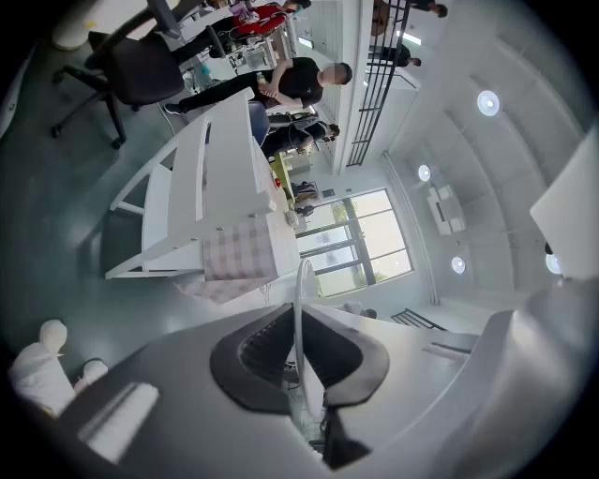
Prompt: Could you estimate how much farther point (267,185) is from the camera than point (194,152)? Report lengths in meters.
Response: approx. 0.44 meters

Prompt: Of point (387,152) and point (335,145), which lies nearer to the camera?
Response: point (335,145)

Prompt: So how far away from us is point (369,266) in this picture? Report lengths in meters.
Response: approx. 4.68 meters

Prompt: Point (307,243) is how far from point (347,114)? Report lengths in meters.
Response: approx. 4.07 meters

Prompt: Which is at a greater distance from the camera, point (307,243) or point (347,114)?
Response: point (307,243)

